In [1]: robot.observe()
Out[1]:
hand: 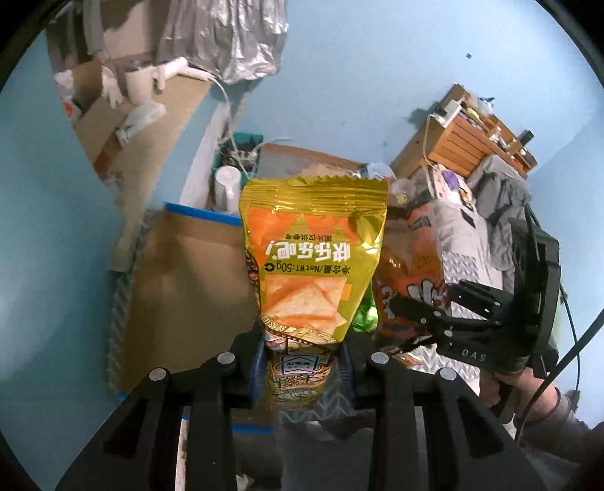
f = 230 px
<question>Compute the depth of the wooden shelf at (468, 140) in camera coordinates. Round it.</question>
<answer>Approximately 104 centimetres.</answer>
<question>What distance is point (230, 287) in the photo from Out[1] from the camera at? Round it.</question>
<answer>I'd say 41 centimetres.</answer>
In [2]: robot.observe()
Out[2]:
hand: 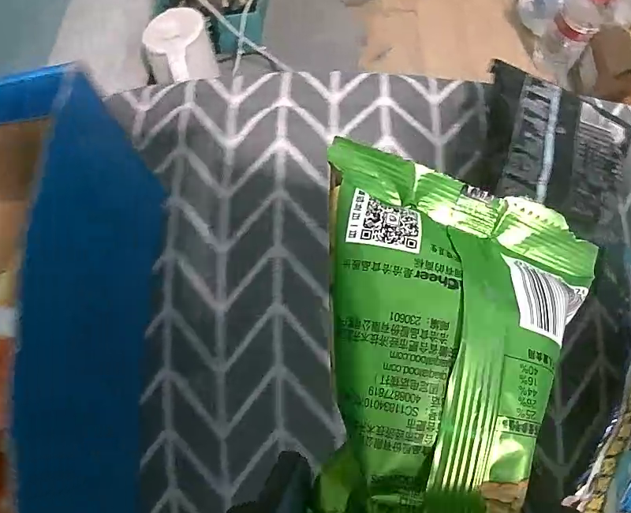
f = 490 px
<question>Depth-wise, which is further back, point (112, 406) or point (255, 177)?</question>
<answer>Point (255, 177) is further.</answer>
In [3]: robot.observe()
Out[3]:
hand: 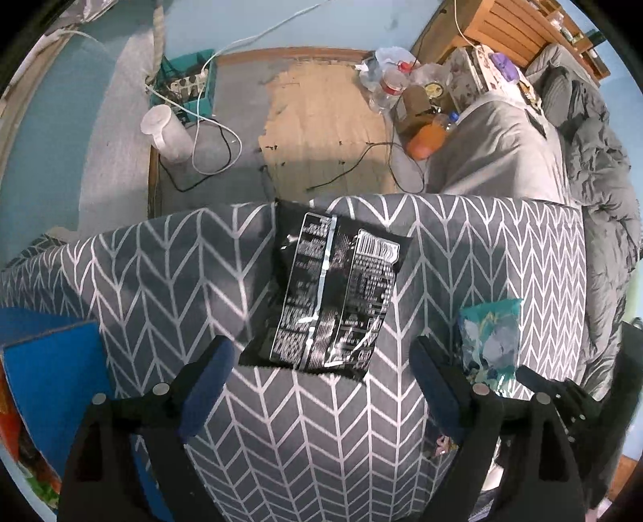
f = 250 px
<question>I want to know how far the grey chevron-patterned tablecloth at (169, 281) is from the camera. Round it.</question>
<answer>Looks like 16 centimetres.</answer>
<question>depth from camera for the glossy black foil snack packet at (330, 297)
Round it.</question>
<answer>I'd estimate 14 centimetres.</answer>
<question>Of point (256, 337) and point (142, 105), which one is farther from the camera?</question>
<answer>Point (142, 105) is more distant.</answer>
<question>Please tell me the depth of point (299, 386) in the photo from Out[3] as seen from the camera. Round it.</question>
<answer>Roughly 17 centimetres from the viewpoint.</answer>
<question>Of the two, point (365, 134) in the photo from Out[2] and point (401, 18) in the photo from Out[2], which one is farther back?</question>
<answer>Point (401, 18) in the photo from Out[2] lies farther out.</answer>
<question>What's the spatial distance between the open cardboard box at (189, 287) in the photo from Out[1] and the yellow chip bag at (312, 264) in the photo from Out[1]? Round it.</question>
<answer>Close to 38 centimetres.</answer>
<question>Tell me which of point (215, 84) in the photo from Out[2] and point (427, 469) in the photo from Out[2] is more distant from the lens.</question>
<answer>My answer is point (215, 84) in the photo from Out[2].</answer>
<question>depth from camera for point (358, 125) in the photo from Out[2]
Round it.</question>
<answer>26 centimetres, roughly.</answer>
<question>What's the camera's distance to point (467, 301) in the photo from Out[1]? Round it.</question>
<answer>I'd say 19 centimetres.</answer>
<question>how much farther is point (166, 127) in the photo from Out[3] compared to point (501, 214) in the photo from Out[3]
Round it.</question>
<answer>Looks like 39 centimetres.</answer>
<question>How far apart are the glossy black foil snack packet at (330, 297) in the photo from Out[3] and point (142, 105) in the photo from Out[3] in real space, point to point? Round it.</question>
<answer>Roughly 108 centimetres in a straight line.</answer>
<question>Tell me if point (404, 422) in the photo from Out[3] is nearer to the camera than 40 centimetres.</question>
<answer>Yes.</answer>
